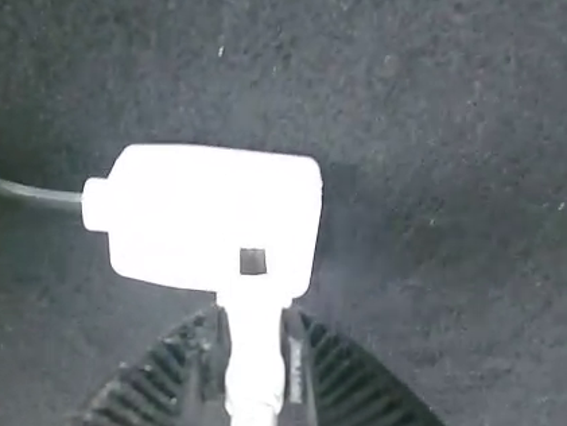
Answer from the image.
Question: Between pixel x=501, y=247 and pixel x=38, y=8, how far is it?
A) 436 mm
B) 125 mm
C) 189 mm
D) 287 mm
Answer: B) 125 mm

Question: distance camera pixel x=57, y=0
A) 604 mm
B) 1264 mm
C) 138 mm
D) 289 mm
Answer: C) 138 mm

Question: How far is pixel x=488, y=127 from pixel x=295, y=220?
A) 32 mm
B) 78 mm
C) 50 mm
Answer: C) 50 mm

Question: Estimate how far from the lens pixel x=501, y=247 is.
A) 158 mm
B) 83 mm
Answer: A) 158 mm

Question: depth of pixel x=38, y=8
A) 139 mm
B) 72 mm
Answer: A) 139 mm

